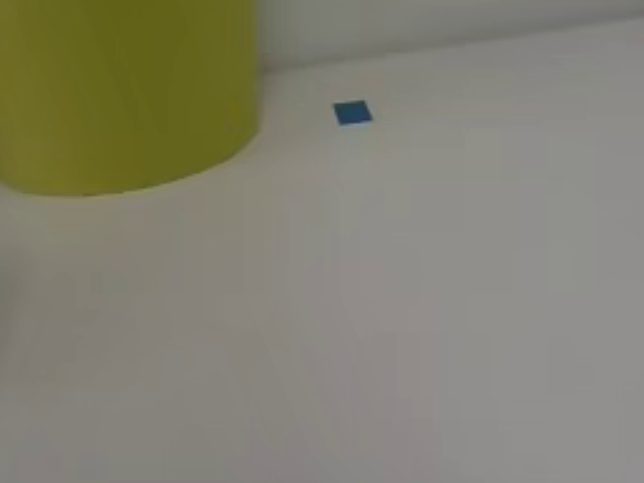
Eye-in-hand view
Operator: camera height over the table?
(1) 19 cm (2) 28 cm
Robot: (1) 19 cm
